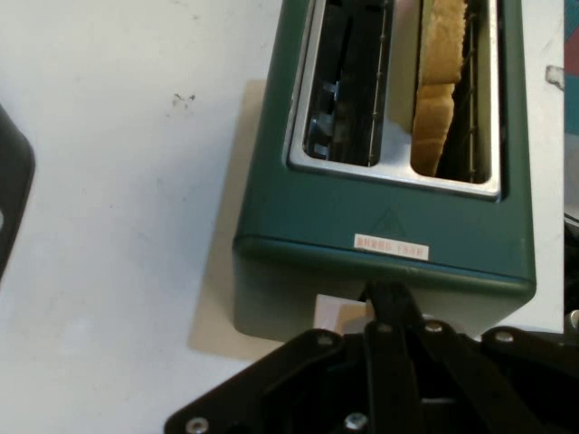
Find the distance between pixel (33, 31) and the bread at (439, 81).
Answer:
0.373 m
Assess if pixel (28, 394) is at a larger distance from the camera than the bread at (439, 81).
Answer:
yes
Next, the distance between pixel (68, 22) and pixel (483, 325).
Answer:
0.408 m
